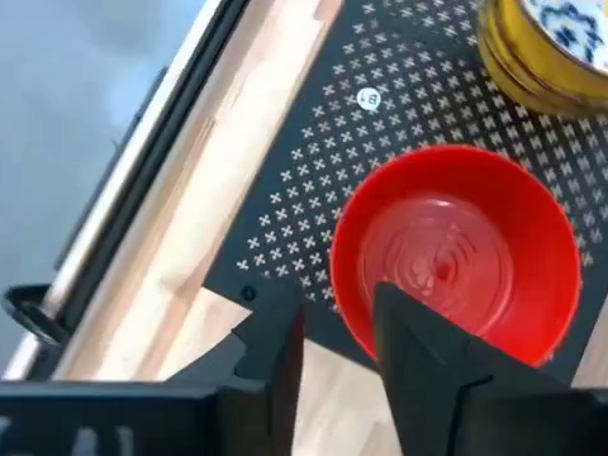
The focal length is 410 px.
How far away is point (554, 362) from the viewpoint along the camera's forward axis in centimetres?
24.6

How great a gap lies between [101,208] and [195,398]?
431 millimetres

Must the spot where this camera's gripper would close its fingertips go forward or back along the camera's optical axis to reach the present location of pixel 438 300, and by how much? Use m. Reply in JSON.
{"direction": "forward", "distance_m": 0.120}

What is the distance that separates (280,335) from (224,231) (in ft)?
1.167

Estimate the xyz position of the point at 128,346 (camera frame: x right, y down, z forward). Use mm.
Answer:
(-176, 119, 410)

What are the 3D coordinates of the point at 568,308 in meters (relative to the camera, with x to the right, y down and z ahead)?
(0.124, 0.038, 0.189)

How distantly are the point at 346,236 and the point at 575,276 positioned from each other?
0.112 meters

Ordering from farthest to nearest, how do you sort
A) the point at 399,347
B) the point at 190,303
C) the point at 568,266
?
the point at 190,303
the point at 568,266
the point at 399,347

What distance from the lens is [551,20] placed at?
0.761 feet

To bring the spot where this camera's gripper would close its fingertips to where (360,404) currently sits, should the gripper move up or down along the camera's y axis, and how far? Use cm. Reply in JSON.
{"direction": "down", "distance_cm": 15.1}

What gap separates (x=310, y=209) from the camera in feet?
0.870

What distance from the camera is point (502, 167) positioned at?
8.38 inches

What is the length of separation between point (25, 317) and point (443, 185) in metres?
0.388

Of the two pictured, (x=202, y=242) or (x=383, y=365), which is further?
(x=202, y=242)

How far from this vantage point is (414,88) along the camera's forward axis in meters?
0.271

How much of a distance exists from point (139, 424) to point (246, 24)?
47.6 cm

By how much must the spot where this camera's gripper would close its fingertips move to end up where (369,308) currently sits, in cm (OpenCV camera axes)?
(2.4, 2.3, 11.0)

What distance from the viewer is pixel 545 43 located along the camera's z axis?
19.1cm

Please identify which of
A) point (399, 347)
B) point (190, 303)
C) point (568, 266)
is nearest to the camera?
point (399, 347)

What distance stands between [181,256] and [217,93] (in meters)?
0.176

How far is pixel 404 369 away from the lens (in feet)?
0.271

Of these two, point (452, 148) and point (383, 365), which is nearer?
point (383, 365)

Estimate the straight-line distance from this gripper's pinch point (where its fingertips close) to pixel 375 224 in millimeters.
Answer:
130

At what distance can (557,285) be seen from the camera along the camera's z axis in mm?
199

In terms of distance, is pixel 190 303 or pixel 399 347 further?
pixel 190 303

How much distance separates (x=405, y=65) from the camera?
273 mm

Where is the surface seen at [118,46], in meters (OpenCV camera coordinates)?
(-0.618, -0.605, 1.366)
